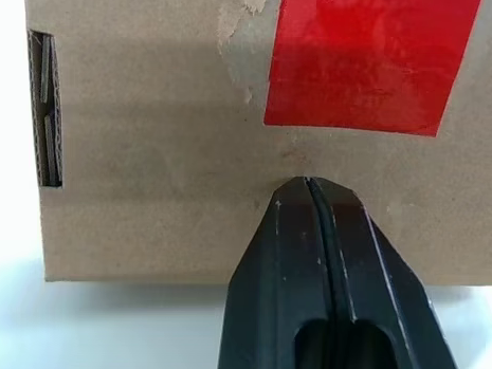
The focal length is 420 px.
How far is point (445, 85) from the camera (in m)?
0.092
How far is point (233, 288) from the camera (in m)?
0.065
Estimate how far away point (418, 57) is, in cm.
8.9
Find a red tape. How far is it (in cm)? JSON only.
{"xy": [378, 7], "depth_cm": 8.4}
